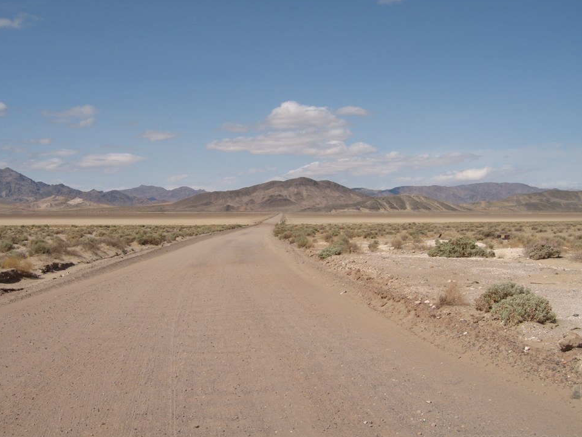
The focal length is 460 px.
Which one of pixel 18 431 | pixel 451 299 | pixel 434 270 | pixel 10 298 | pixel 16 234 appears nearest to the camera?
pixel 18 431

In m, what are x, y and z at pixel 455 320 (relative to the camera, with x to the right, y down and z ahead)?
(3.35, 2.07, 9.40)

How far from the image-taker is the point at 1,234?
35.8 m

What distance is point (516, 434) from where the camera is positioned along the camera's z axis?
501 centimetres

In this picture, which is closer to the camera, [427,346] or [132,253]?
[427,346]

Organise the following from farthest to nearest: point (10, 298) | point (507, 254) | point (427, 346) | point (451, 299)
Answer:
point (507, 254) → point (10, 298) → point (451, 299) → point (427, 346)

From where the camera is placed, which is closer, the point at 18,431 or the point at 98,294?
the point at 18,431

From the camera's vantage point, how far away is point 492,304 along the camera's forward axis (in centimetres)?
969

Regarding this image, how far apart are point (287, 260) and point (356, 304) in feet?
34.4

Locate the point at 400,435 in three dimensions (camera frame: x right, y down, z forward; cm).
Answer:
(118, 234, 499)

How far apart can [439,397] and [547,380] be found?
1.68 metres

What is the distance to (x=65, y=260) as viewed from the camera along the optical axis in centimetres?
2160

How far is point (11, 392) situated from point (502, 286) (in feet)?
30.4

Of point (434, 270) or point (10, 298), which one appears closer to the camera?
point (10, 298)

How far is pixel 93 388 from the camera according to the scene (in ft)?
20.5

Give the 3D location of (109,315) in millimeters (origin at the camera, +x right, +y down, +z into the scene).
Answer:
(-4185, 2225, 10658)

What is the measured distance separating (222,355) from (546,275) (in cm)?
1117

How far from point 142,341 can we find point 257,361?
2431 mm

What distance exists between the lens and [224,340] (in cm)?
852

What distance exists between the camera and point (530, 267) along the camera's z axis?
52.8 ft

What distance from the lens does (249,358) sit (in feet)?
24.5

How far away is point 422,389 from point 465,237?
1707cm

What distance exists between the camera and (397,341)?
8.56 m
